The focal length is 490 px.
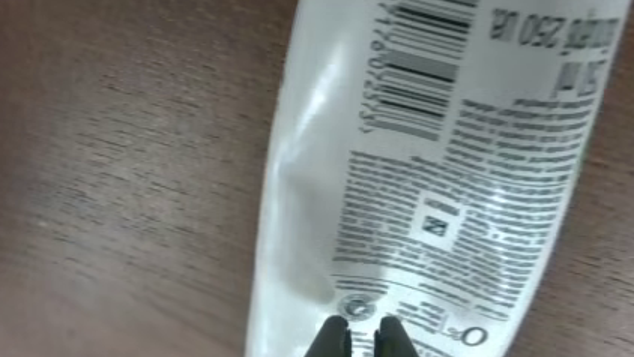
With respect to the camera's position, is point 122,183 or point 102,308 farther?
point 102,308

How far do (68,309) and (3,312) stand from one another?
0.045 m

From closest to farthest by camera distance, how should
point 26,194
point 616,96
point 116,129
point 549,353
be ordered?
point 616,96
point 549,353
point 116,129
point 26,194

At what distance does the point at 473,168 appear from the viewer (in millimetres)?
115

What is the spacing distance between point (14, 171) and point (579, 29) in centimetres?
19.5

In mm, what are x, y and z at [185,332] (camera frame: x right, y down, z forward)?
(-49, 59, 192)

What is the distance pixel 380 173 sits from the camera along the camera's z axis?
0.410 ft

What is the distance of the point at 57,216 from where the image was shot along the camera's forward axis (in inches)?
7.59

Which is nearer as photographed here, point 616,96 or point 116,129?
point 616,96

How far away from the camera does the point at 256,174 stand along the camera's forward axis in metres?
0.147

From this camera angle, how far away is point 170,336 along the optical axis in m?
0.197

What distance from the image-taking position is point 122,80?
0.500ft

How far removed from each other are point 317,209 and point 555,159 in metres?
0.063

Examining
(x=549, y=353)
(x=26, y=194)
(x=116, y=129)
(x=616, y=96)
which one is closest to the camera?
(x=616, y=96)

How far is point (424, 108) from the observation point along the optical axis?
11.4cm

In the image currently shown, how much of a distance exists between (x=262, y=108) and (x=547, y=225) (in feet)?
0.265

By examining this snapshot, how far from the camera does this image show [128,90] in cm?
15.3

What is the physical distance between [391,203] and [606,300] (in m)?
0.061

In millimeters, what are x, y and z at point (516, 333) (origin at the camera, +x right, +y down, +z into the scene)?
(56, 44, 134)

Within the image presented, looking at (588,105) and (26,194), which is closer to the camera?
(588,105)

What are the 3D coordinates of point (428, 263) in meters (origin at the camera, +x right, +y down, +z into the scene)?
(0.030, 0.023, 0.129)

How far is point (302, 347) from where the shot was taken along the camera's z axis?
0.165 metres
